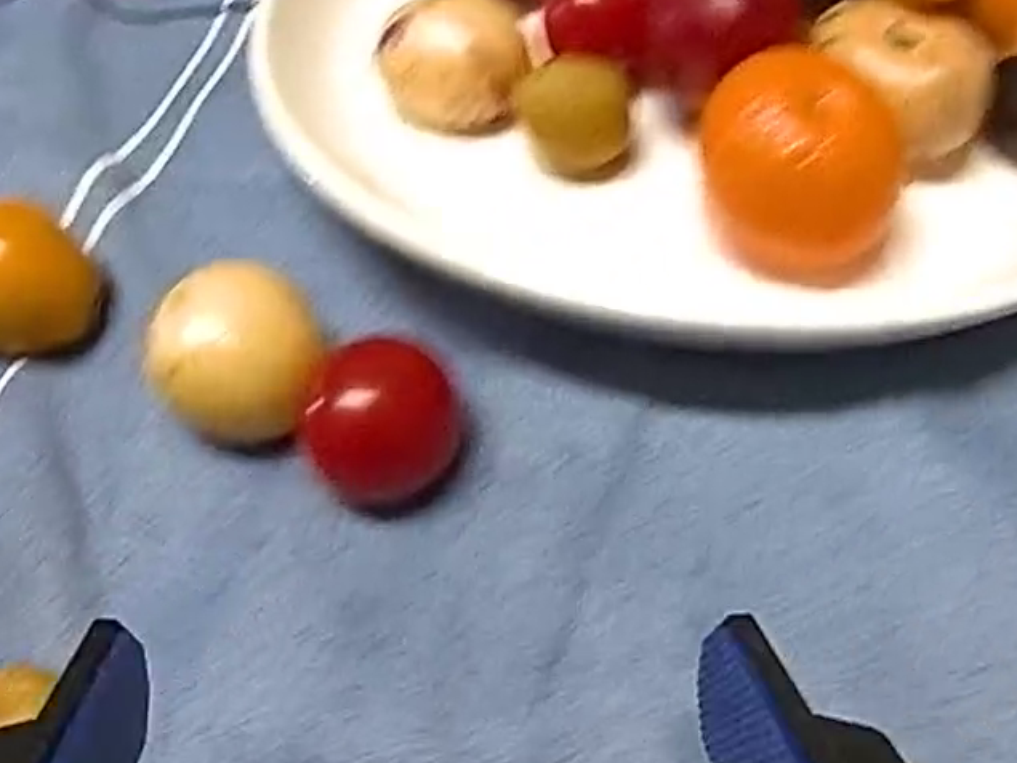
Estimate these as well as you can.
With the origin at the small yellow fruit located at (10, 691) and x increasing to the left in the image, is the red tomato located at (383, 409)'s x coordinate positive or negative? Answer: negative
Scanning the image right to left, which of the red tomato located at (383, 409) or the small yellow fruit located at (10, 691) would the arm reach last? Answer: the small yellow fruit
